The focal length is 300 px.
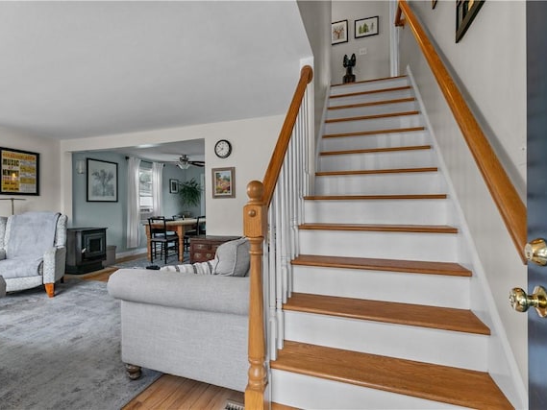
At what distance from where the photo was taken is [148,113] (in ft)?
12.8

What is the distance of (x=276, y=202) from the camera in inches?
59.2

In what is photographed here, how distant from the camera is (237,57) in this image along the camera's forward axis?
247 centimetres

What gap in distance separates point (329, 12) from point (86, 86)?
2.69 m

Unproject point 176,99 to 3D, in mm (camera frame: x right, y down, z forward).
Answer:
(-1121, -1218, 3414)

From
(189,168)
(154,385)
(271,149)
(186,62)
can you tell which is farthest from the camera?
(189,168)

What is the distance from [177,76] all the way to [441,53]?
2.19 metres

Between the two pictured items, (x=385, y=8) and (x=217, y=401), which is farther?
(x=385, y=8)

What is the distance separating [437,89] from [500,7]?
1045 millimetres

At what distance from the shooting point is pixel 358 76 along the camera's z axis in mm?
5318

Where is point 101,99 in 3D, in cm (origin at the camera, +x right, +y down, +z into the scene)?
(-193, -119, 331)

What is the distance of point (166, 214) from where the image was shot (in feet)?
26.0

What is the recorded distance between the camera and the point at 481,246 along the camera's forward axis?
140 centimetres

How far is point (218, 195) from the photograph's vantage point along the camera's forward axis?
14.7 ft

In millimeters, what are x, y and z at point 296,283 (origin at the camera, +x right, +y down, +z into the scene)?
(133, 461, 1742)

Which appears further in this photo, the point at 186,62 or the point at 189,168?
the point at 189,168

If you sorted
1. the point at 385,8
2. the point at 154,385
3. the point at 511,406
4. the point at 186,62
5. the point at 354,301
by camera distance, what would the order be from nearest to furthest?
1. the point at 511,406
2. the point at 354,301
3. the point at 154,385
4. the point at 186,62
5. the point at 385,8

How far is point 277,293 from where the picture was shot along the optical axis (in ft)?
4.86

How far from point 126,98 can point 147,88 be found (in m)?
0.42

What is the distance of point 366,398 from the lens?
1.22 m

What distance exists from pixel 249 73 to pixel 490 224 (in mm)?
2318

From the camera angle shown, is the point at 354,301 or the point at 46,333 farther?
the point at 46,333

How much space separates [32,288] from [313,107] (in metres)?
4.34
